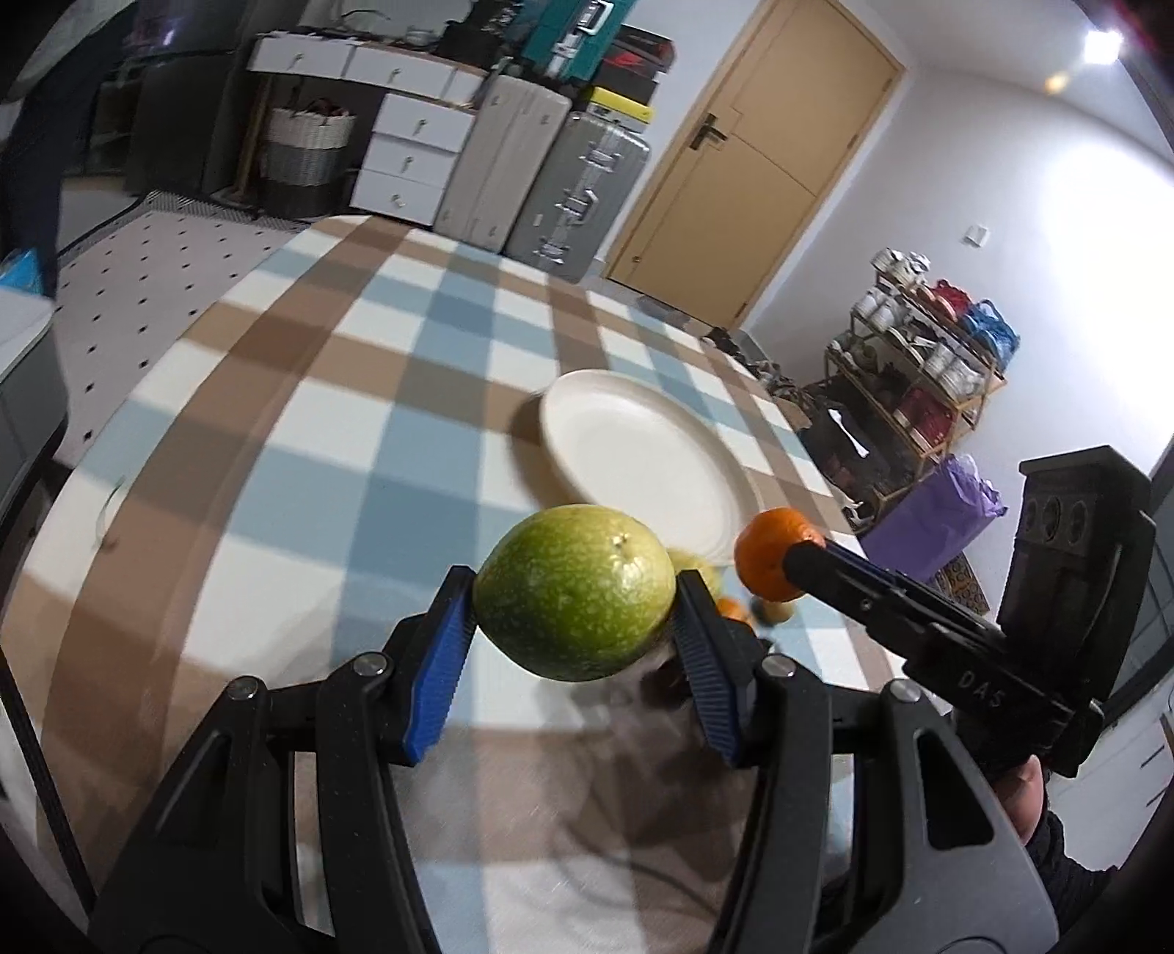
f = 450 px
- Estimate how far from the lens the large green citrus fruit is. A rough figure will do.
- 10 cm
- Determine the physical width of the large green citrus fruit. A rough figure will do.
- 5 cm
- how far is it the checked tablecloth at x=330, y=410 to the large green citrus fruit at x=574, y=593
A rough figure will do.
- 22 cm
- In terms of depth, which comes first from the camera: the shelf rack or the checked tablecloth?
- The checked tablecloth
- What depth does the camera see the wooden door at? A rough figure will do.
- 192 cm
